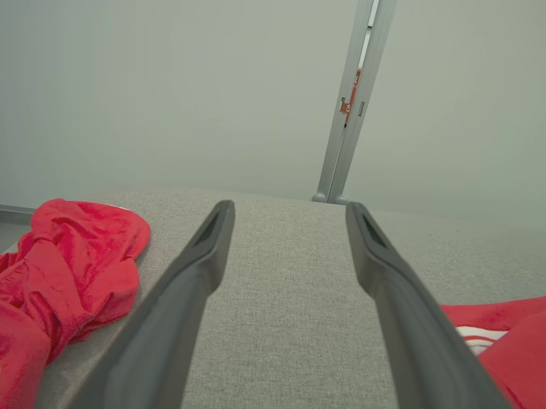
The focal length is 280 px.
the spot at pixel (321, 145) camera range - 722 mm
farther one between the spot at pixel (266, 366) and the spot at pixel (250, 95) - the spot at pixel (250, 95)
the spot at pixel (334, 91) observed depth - 658 mm
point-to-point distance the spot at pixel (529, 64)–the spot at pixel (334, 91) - 464 mm
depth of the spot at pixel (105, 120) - 705 mm
